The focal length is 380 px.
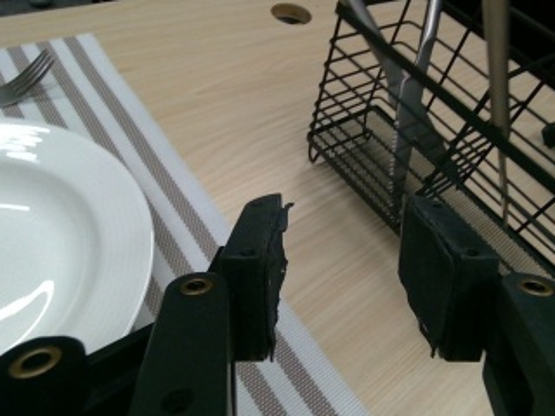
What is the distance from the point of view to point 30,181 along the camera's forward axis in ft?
0.82

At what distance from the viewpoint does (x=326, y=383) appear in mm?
218

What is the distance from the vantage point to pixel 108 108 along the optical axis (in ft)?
1.06

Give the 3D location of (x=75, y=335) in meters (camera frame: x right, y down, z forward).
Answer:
(-0.099, 0.063, 0.194)

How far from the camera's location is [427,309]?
3.19 inches

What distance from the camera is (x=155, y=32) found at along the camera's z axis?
0.39 metres

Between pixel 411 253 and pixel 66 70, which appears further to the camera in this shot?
pixel 66 70

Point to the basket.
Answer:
(481, 163)

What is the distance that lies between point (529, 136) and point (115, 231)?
40.2 cm

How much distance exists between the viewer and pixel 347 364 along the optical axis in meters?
0.23

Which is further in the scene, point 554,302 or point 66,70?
point 66,70

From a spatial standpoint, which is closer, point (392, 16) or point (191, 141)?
point (191, 141)

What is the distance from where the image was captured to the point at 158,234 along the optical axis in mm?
261

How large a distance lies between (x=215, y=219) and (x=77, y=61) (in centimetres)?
21.1

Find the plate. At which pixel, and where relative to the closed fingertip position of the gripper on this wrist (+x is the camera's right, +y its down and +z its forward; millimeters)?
(23, 234), offset (-177, 10, 134)

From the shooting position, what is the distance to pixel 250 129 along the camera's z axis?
328mm

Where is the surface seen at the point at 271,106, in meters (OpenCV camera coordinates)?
(-0.005, -0.094, 0.349)

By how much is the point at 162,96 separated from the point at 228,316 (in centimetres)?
31.3

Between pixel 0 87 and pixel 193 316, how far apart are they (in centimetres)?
34.2
